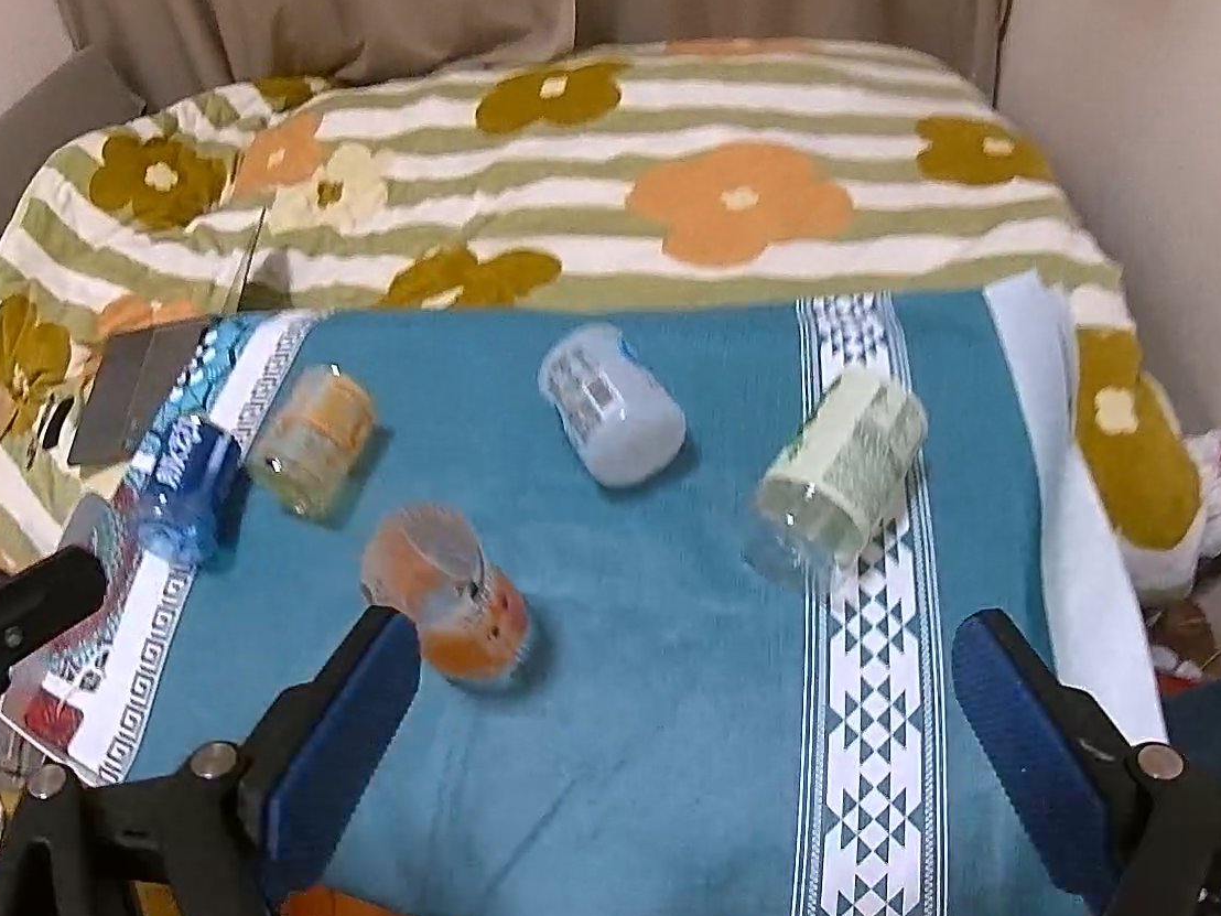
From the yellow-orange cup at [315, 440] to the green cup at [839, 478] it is 300 millimetres.
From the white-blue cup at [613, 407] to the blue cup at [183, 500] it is 286 millimetres.
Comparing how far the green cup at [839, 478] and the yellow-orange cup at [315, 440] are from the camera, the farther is the yellow-orange cup.
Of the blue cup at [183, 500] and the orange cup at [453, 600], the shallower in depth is the orange cup.
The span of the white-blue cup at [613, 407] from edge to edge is 58 millimetres.
